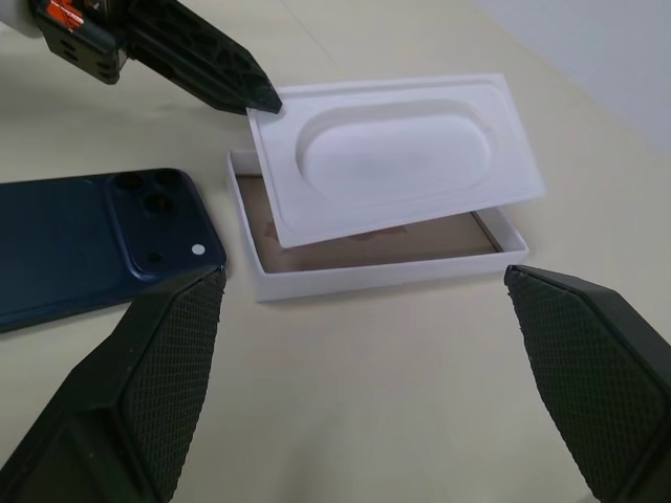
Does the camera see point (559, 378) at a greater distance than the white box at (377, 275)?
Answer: Nope.
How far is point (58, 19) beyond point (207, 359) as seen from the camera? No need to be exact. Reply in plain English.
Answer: Along the optical axis, point (58, 19) is offset behind point (207, 359) by 73mm.
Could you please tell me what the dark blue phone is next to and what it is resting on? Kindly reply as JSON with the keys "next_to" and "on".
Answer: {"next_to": "white box", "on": "pale tabletop"}
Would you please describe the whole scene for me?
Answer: A black gripper reaching in from the upper left holds a thin white tray by its corner, tilted over an open white box with a brown interior. A dark blue phone lies face down to the left on a pale tabletop. Two dark, textured gripper fingers show at the lower left and right edges.
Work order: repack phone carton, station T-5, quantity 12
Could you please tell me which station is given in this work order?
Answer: The station given in the work order is T-5.
